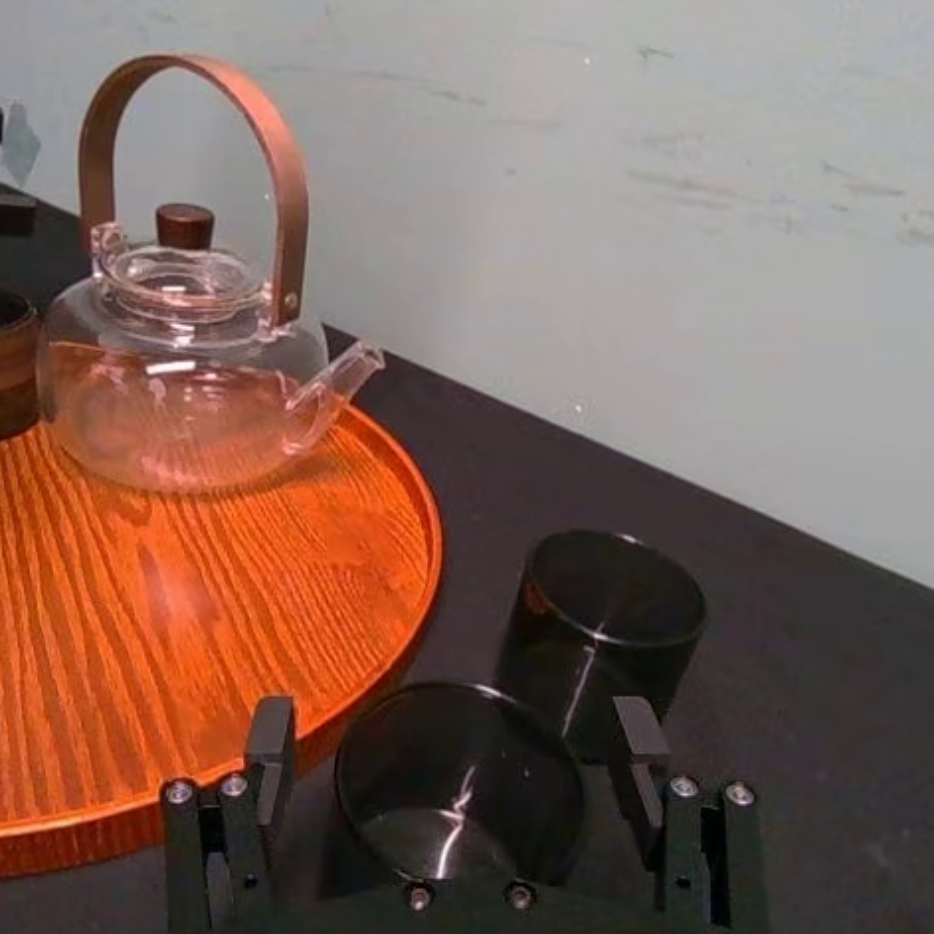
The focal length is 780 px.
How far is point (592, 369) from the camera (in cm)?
49.6
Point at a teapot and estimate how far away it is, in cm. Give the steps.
Position in the image: (186, 374)
Edges: (94, 97), (252, 482)
Size in the image = √((252 − 94)² + (482 − 97)²) = 416 px
Actual size ≈ 18.6 cm
Distance = focal length × actual size / size in the image = 780 × 18.6 / 416 = 34.9 cm
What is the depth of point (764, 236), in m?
0.41
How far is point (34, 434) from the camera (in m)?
0.40
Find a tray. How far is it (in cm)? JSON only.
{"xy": [80, 634], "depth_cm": 28.7}
